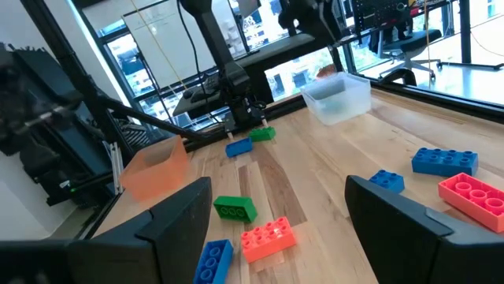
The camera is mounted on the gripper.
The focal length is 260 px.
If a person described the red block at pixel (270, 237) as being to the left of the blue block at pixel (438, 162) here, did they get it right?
Yes.
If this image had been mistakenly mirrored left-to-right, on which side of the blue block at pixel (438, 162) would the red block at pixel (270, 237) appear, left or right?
Right.
